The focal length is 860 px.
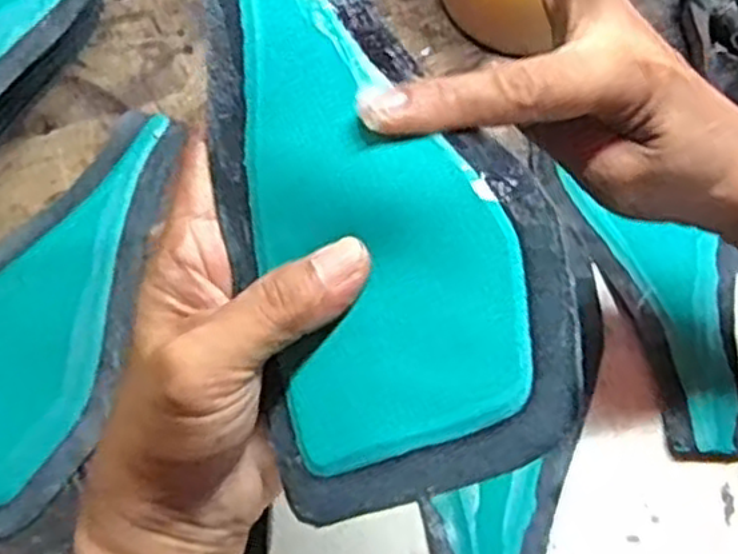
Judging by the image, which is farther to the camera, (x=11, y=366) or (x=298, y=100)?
(x=11, y=366)

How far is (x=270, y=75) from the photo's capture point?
0.864 ft

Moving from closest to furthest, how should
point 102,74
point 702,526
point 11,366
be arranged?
point 702,526 → point 11,366 → point 102,74

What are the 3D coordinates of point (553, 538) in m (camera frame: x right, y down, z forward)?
(0.075, 0.104, 0.350)

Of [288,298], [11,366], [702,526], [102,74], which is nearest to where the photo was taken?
[288,298]

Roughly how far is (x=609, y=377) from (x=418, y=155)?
17.8 cm

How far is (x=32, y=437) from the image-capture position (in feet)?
1.269

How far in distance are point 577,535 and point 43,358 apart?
24.3 centimetres

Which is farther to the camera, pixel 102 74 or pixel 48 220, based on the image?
pixel 102 74

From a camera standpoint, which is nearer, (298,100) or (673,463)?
(298,100)

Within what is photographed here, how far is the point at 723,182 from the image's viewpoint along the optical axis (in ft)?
0.919

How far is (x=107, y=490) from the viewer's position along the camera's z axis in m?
0.264

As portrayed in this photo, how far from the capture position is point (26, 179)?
45.3 centimetres

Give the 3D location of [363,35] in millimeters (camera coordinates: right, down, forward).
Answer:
(-1, -76, 267)

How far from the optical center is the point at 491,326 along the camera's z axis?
231 mm

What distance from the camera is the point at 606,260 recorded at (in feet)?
1.339

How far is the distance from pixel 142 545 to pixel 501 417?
0.386 ft

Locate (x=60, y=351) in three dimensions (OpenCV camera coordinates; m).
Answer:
(-0.136, 0.032, 0.398)

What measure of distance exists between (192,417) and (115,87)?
0.958 ft

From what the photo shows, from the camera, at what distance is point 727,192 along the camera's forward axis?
28.3 cm

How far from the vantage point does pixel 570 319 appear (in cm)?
22.3

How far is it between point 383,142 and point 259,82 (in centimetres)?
4.3
